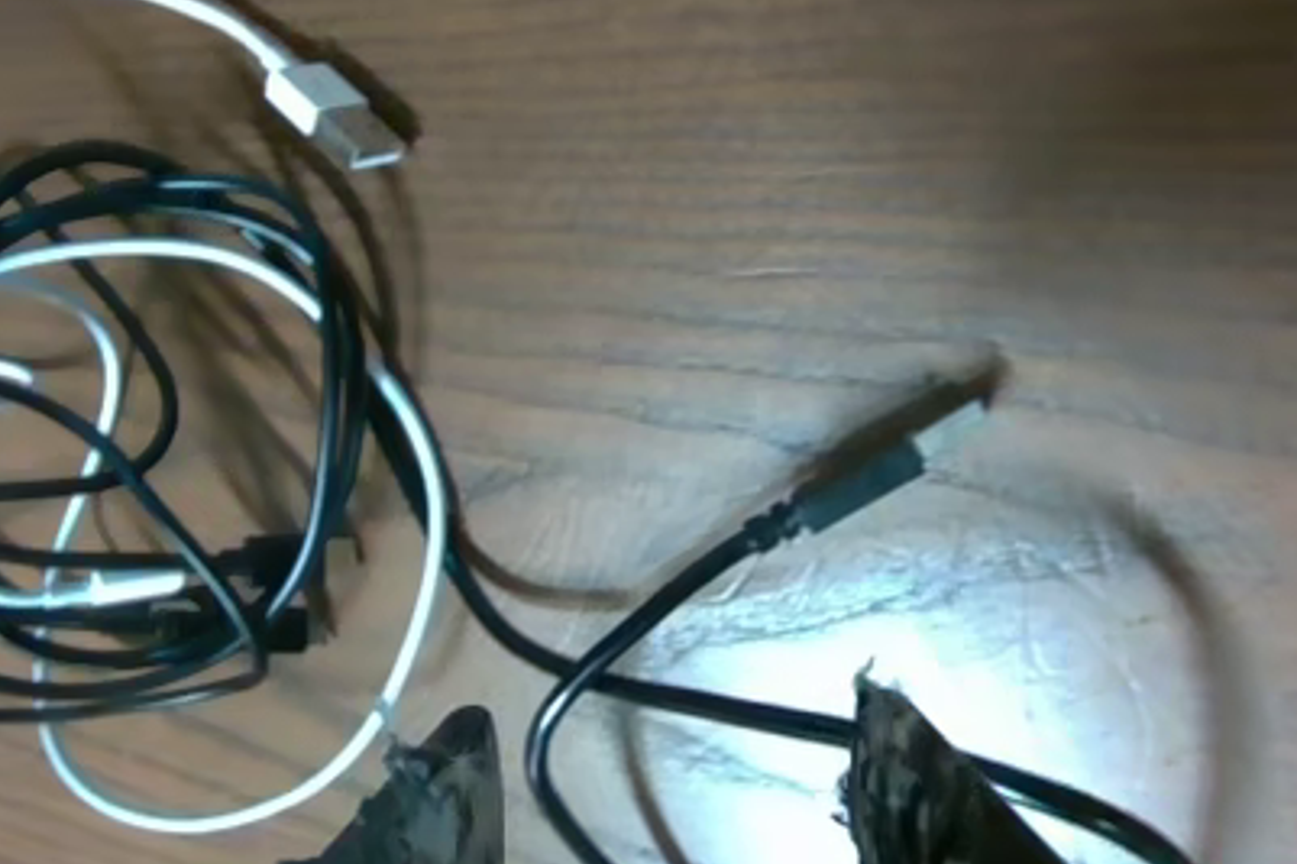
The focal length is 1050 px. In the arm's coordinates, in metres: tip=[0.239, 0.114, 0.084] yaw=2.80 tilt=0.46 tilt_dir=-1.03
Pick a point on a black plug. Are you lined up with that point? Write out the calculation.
Black plug: pixel (871, 480)
Where the gripper would land: (850, 566)
Offset right in the image ~ 0.004 m
Offset up in the image ~ 0.016 m
Image right, in the arm's axes = (cos(yaw), sin(yaw)) = (cos(2.80), sin(2.80)) = (-0.942, 0.335)
Image up, in the arm's axes = (-sin(yaw), cos(yaw)) = (-0.335, -0.942)
Move = offset right * image right + offset up * image up = 0.004 * (-0.942, 0.335) + 0.016 * (-0.335, -0.942) = (-0.009, -0.014) m
New position = tip + move = (0.239, 0.114) + (-0.009, -0.014) = (0.230, 0.100) m
Distance to move = sqrt((-0.009)**2 + (-0.014)**2) = 0.017 m
Lined up (within 0.02 m)? 0.017 < 0.02, so yes
